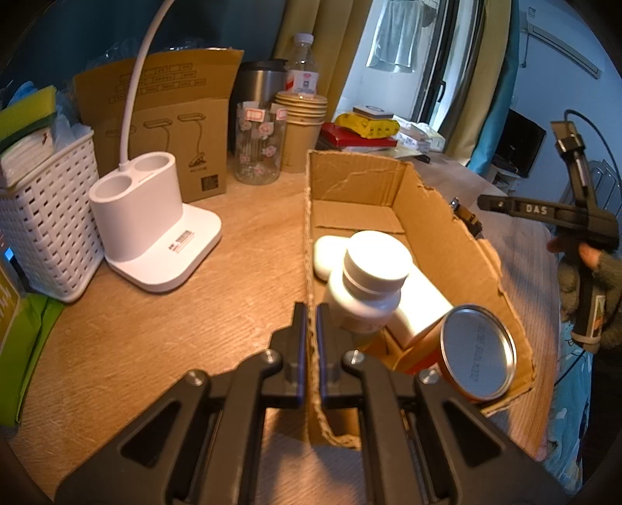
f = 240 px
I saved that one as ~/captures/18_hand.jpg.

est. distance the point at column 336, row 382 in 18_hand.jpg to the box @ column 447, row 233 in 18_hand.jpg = 17.0 cm.
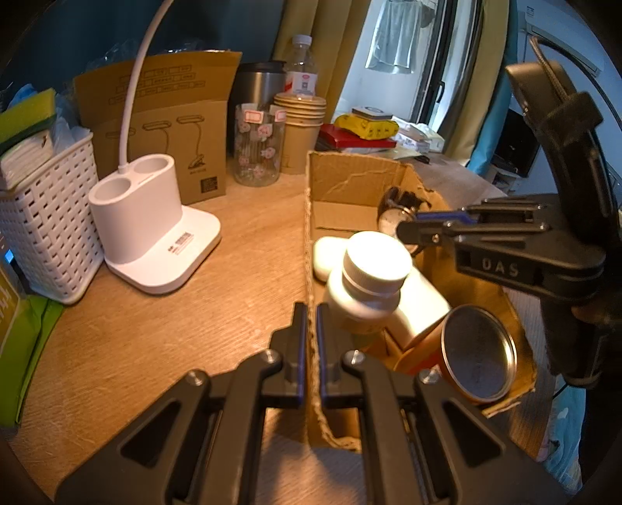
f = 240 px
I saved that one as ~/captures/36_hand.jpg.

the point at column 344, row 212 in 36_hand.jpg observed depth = 27.7 cm.
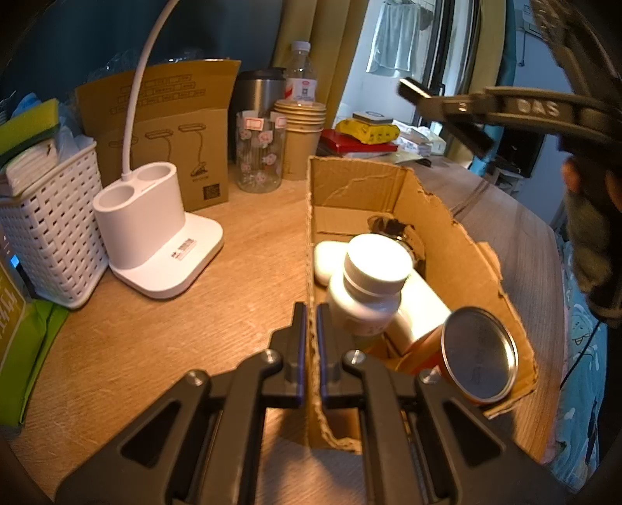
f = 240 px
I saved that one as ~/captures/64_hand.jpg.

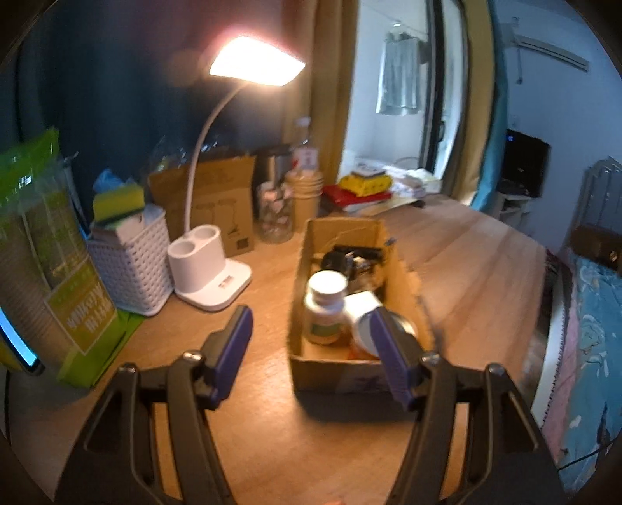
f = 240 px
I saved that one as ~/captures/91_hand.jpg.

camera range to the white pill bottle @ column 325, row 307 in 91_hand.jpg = 22.8 cm.
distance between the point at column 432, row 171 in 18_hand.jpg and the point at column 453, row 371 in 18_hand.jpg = 50.1 cm.
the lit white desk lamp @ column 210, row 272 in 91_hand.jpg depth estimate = 32.4 cm.
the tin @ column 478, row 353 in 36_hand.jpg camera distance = 8.8 cm.
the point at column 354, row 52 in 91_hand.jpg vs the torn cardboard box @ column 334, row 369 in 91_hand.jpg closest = The torn cardboard box @ column 334, row 369 in 91_hand.jpg.
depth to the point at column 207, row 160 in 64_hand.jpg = 23.8 cm.
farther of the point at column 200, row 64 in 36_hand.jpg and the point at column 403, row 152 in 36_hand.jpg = The point at column 403, row 152 in 36_hand.jpg.
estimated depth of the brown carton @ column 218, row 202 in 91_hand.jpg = 35.0 cm.
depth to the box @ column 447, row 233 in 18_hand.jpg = 18.4 cm.
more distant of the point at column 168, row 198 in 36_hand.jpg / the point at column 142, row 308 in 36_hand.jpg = The point at column 168, row 198 in 36_hand.jpg.
